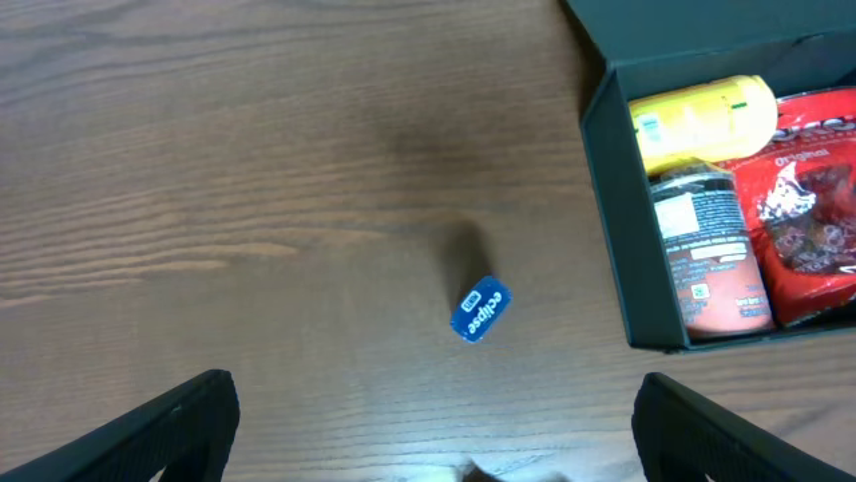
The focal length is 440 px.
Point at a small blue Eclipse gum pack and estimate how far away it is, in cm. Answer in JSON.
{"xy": [479, 309], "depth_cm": 25.5}
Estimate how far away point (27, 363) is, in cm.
35.4
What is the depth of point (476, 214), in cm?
34.8
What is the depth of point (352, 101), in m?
0.377
